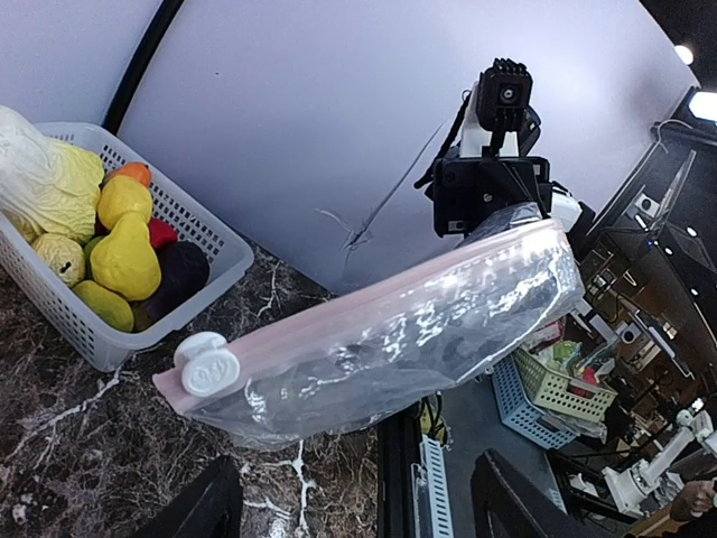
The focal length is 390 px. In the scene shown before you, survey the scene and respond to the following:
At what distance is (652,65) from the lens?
1.897ft

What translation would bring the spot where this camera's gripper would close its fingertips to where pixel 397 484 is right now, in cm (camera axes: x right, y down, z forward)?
(6.0, 22.6, 35.5)

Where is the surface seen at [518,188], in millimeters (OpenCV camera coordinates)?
(117, -56, 244)

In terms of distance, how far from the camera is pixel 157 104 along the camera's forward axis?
0.696 metres

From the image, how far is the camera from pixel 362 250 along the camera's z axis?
0.803 metres

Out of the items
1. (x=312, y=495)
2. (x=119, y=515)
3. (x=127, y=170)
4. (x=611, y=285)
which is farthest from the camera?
(x=611, y=285)

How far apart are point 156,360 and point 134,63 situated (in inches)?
24.98

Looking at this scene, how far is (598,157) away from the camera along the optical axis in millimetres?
682

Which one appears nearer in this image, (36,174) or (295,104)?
(36,174)

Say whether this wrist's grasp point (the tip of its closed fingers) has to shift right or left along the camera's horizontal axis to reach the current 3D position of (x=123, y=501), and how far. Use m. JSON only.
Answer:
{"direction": "left", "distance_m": 0.189}

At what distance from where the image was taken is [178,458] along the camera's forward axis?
30.7 cm

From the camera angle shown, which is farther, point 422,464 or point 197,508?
point 422,464

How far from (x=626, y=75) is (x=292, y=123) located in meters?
0.725

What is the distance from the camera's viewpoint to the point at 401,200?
2.476 feet

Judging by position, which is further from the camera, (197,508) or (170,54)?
(170,54)

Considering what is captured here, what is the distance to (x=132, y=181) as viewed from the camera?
381 mm

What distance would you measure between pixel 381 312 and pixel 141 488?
0.982ft

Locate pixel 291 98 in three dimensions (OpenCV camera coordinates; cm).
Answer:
(-11.0, -33.1, 68.4)

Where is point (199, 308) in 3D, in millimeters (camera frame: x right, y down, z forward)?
(-140, 36, 343)

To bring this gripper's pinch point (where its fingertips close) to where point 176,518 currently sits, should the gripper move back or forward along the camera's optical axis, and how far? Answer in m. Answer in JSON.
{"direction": "back", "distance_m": 0.031}

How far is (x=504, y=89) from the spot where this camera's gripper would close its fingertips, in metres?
0.255

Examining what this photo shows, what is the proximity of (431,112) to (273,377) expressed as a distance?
0.693 m

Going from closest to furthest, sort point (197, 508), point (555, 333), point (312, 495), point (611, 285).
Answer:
point (197, 508) < point (312, 495) < point (611, 285) < point (555, 333)

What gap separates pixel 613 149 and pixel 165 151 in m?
0.972

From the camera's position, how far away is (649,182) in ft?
2.206

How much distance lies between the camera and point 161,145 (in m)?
0.731

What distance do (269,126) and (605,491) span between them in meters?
1.203
